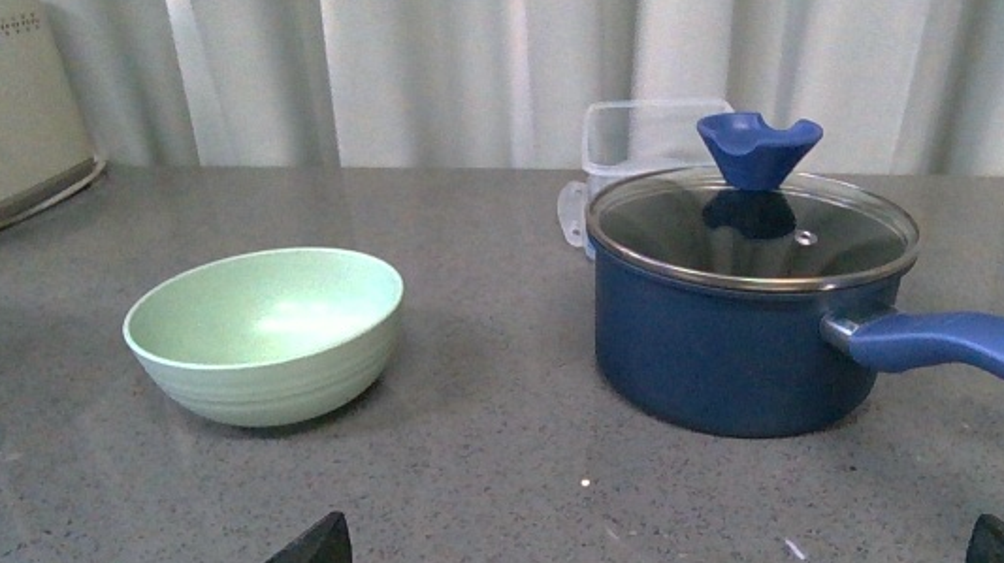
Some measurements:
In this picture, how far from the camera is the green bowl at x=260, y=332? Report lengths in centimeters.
43.8
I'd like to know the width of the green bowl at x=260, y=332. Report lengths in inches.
4.7
